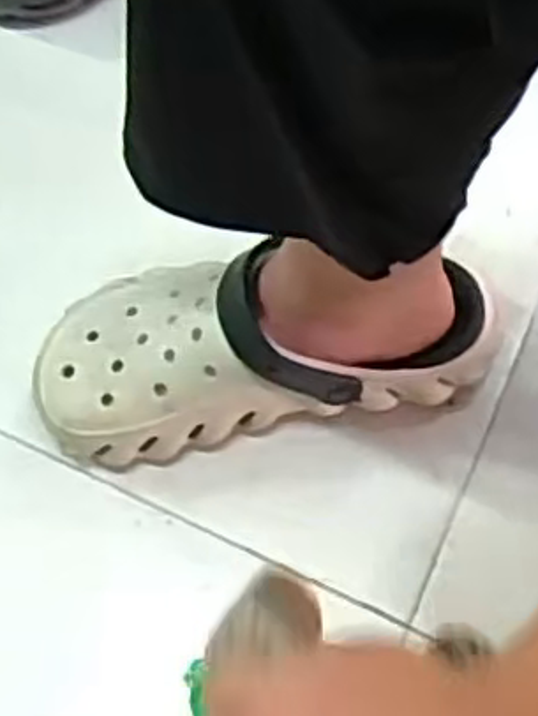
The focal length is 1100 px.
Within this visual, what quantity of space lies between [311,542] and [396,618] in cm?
6.4

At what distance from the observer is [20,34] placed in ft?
2.62

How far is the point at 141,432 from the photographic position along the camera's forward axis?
25.40 inches

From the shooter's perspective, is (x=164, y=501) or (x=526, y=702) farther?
(x=164, y=501)

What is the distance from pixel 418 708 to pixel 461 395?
1.000ft

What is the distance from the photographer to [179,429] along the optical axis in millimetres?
653

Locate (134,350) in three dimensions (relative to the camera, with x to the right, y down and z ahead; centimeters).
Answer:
(-7.8, -0.6, 63.9)

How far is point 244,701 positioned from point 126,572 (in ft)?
0.82

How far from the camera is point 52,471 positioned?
67.8cm

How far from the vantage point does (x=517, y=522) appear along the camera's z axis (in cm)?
65.0

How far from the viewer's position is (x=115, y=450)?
0.66 metres

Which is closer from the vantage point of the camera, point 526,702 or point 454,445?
point 526,702

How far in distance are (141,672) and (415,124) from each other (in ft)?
1.29

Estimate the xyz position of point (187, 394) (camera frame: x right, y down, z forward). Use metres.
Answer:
(-0.046, 0.020, 0.630)

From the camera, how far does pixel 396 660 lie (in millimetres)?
418

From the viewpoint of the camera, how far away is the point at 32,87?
0.80 metres

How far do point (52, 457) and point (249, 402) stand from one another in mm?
132

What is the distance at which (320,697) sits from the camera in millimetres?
411

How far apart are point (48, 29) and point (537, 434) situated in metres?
0.46

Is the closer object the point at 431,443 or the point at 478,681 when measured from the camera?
the point at 478,681

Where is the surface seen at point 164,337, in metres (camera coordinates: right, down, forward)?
(-0.060, -0.013, 0.635)
